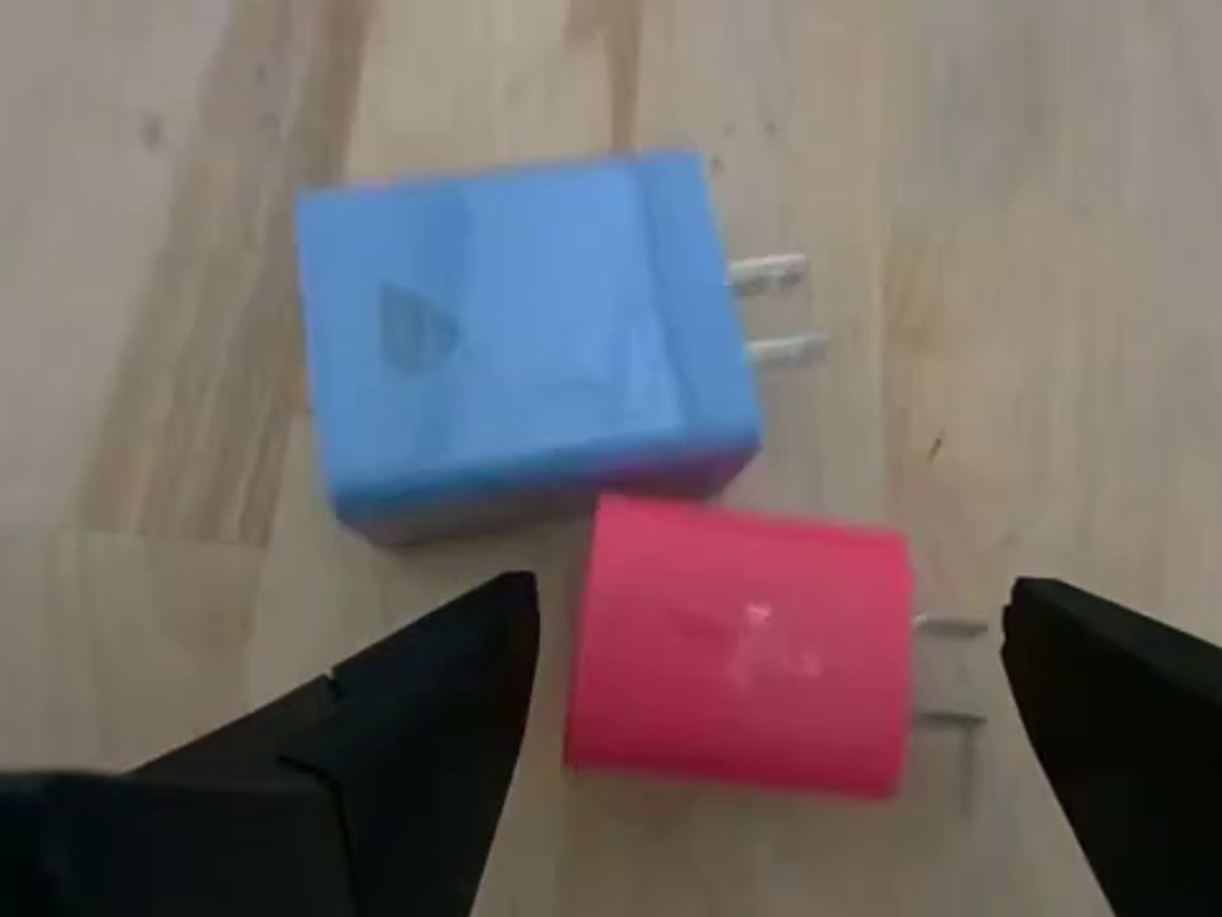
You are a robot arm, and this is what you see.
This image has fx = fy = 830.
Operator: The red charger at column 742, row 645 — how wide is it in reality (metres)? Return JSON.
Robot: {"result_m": 0.038}
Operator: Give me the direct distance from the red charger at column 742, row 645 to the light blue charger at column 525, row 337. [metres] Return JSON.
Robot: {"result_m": 0.046}
